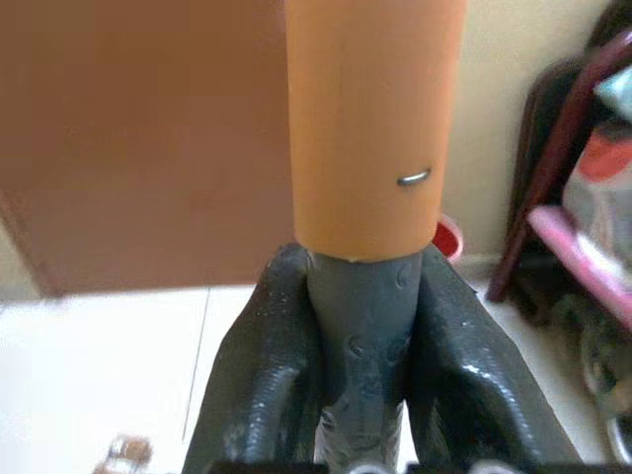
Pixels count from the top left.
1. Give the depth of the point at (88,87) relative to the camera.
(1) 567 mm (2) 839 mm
(2) 839 mm
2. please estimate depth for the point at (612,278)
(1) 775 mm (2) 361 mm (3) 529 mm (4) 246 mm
(1) 775 mm
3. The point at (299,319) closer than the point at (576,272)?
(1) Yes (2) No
(1) Yes
